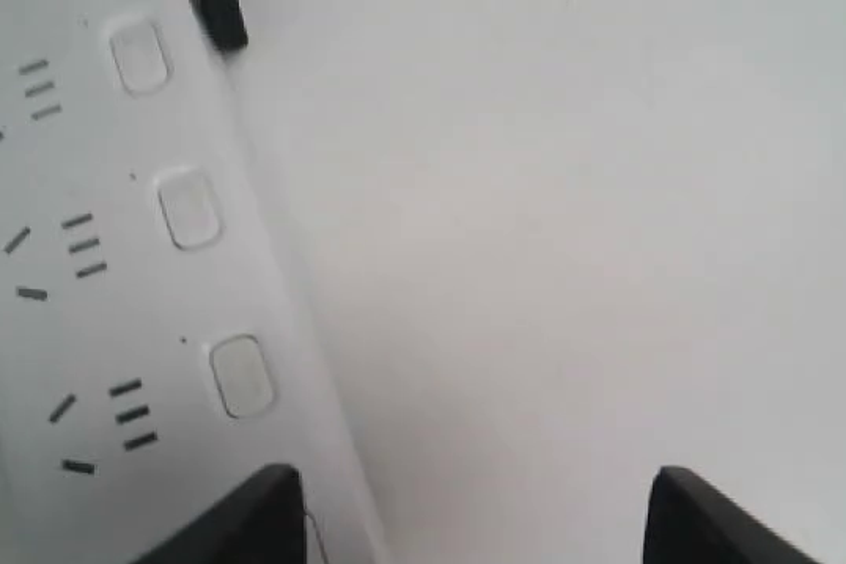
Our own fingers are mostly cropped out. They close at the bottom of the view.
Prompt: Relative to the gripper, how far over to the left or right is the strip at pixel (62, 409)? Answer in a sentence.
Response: I'd say 90 millimeters left.

